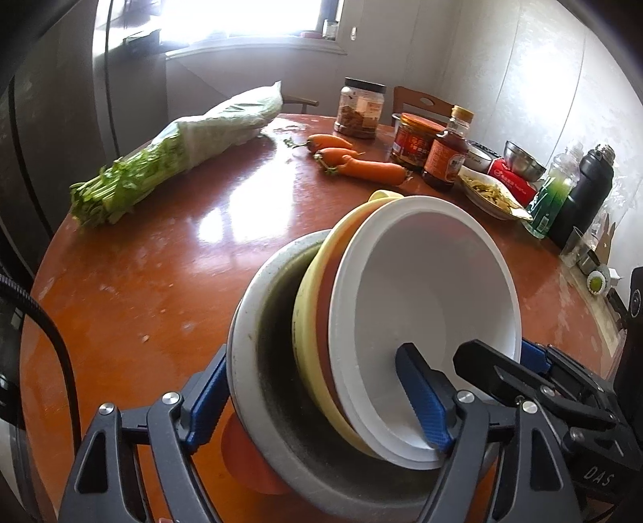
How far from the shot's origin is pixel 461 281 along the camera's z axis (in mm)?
116

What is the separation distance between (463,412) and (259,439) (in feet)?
0.220

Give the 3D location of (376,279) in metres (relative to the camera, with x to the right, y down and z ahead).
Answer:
(0.025, -0.001, 0.106)

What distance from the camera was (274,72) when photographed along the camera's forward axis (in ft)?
2.928

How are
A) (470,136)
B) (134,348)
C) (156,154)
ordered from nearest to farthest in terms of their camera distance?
1. (134,348)
2. (156,154)
3. (470,136)

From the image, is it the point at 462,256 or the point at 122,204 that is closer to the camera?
the point at 462,256

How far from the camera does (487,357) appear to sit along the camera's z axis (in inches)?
3.35

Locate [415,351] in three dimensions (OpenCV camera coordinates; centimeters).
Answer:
(4.3, 3.1, 10.0)

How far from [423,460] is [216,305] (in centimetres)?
16.4

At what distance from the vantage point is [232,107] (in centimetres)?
32.4

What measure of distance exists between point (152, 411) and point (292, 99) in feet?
4.362

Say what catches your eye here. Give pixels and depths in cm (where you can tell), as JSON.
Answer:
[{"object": "wooden table", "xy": [161, 250], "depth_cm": 19.9}, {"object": "sauce bottle", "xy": [446, 157], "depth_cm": 31.8}, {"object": "white bowl", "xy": [430, 298], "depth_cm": 12.2}, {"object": "dark flask", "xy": [583, 197]}, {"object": "grey bowl", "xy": [257, 354], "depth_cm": 8.4}, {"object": "orange dish", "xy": [245, 459], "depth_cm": 11.1}]

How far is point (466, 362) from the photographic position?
0.304 feet

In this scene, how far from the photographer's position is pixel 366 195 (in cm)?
30.5

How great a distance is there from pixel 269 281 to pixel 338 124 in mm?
524

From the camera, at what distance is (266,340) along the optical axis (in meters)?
0.088

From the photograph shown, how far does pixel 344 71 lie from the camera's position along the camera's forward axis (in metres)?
0.943

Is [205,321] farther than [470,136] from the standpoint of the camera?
No
